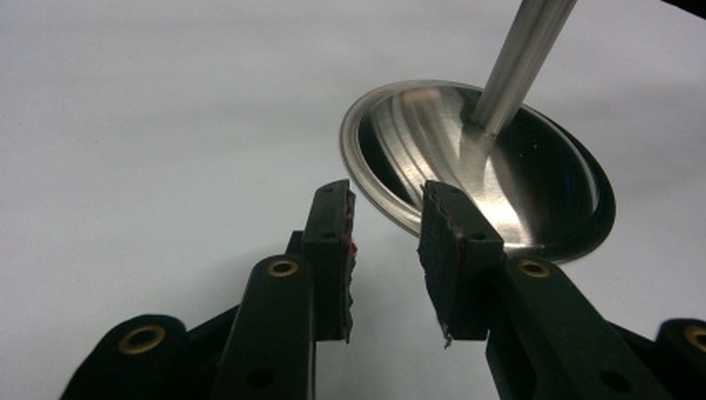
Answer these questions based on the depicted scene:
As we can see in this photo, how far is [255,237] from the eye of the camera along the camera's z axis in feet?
0.47

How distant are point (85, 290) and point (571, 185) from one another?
0.21 metres

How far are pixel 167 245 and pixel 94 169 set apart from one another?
0.183 ft

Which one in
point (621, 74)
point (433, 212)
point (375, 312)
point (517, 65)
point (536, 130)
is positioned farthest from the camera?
point (621, 74)

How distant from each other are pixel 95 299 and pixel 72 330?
0.01 metres

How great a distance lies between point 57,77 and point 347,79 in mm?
163

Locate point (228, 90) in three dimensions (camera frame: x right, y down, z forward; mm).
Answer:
(-72, -63, 209)

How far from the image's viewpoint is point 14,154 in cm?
15.4

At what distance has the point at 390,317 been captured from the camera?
127mm

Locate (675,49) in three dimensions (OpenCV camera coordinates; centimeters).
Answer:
(33.8, -15.8, 37.7)

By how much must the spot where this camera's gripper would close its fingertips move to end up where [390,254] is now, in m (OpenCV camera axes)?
(0.005, 0.020, 0.034)

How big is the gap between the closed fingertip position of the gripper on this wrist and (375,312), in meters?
0.04

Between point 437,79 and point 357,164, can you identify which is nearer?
point 357,164

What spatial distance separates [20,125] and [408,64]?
22.8 cm

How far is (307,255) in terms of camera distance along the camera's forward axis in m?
0.07

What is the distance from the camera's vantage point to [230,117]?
0.631ft

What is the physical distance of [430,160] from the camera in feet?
0.60

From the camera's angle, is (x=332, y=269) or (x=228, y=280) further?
(x=228, y=280)

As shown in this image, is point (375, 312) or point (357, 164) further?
point (357, 164)

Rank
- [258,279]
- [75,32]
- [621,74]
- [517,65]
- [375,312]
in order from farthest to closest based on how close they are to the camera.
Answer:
[621,74] → [75,32] → [517,65] → [375,312] → [258,279]

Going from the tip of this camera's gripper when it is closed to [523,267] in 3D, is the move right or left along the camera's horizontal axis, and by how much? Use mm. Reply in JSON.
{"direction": "right", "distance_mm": 24}

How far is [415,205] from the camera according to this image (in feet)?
0.53

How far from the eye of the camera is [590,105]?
261 mm

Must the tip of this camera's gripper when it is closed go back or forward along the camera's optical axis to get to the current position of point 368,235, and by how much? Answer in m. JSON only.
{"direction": "forward", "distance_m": 0.040}

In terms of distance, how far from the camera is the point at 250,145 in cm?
18.0

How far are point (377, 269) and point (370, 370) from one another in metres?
0.04

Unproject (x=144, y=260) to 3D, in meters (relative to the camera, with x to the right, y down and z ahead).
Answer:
(-0.075, 0.022, 0.129)
